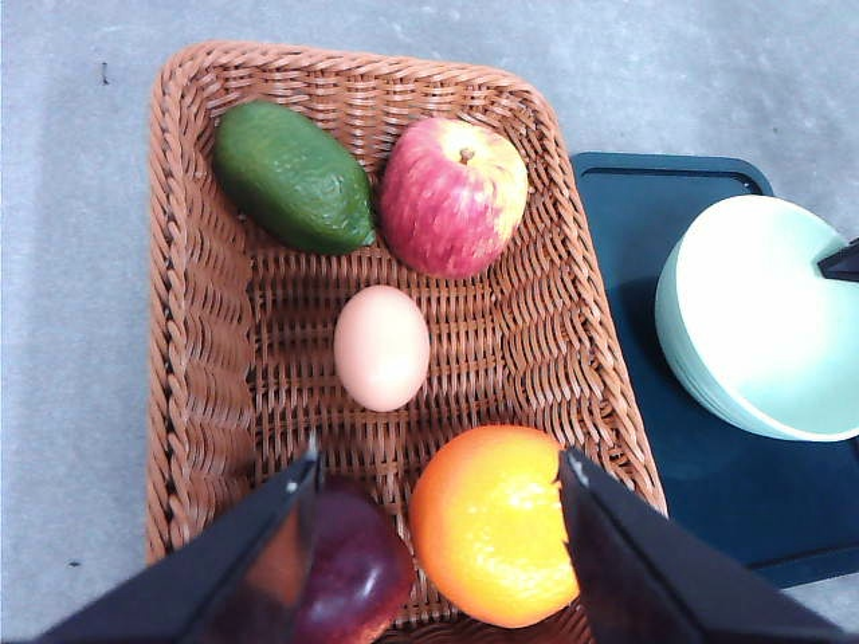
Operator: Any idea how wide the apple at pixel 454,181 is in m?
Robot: 0.067 m
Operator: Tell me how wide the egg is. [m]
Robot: 0.042 m
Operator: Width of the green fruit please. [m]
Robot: 0.052 m
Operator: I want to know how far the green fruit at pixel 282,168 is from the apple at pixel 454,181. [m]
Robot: 0.076 m
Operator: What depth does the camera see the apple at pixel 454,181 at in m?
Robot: 0.268 m
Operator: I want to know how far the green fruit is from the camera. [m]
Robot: 0.269 m
